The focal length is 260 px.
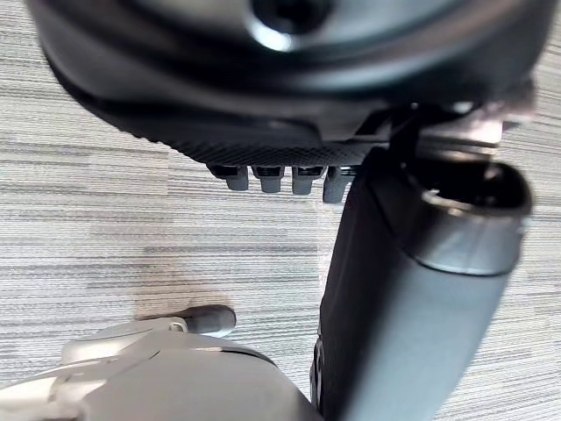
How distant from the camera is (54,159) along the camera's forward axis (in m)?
0.516

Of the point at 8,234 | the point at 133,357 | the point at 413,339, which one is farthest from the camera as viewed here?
the point at 8,234

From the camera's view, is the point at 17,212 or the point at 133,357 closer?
the point at 133,357

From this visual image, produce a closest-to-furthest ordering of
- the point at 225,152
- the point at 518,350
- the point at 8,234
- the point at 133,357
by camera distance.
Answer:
the point at 225,152
the point at 133,357
the point at 8,234
the point at 518,350

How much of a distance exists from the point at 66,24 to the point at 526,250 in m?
1.032

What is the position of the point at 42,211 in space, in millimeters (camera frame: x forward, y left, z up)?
(502, 485, 24)

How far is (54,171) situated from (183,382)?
0.617 meters

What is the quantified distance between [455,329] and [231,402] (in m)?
0.078

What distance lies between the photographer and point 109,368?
0.392 feet

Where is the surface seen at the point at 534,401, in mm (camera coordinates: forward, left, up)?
(696, -666, -486)

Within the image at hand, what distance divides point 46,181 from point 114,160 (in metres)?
0.128

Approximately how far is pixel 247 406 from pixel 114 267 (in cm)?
54.6

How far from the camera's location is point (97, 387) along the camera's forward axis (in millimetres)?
98

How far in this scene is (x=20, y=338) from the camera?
0.471m

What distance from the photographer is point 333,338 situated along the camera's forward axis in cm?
6.1

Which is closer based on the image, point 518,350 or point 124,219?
point 124,219

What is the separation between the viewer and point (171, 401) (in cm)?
8.8

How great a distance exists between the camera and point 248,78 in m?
0.047

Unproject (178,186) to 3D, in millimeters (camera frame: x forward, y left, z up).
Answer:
(558, 244, 81)

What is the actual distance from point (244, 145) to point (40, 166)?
0.665 m

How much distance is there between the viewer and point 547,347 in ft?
2.405

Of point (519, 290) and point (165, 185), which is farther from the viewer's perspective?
point (519, 290)

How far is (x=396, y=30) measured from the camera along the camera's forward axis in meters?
0.040
